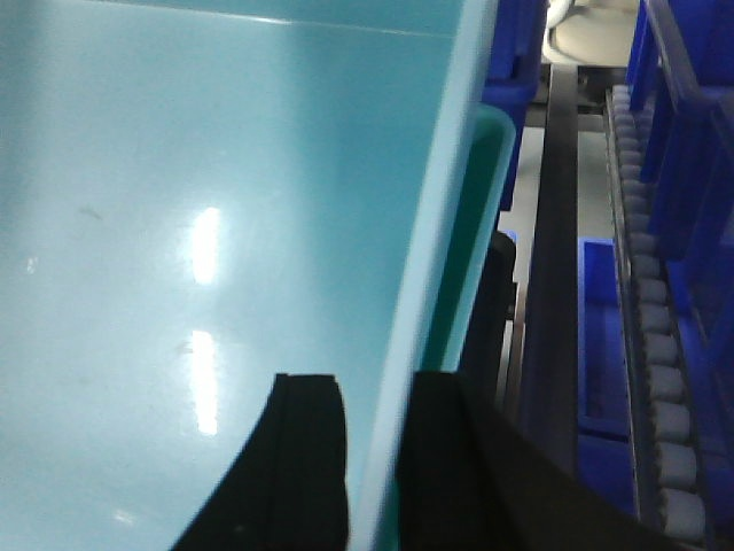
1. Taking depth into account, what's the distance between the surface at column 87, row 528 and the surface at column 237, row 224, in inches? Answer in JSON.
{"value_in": 4.6}
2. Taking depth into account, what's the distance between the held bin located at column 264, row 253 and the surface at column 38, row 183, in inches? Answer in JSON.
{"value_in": 3.7}
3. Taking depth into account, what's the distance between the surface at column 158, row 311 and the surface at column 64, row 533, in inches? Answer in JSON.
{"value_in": 3.2}
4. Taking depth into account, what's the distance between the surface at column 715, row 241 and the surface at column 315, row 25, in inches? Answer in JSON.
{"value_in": 17.2}
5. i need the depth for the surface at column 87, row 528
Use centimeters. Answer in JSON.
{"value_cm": 19.6}
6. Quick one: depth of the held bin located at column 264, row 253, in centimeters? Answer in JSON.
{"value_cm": 20.9}
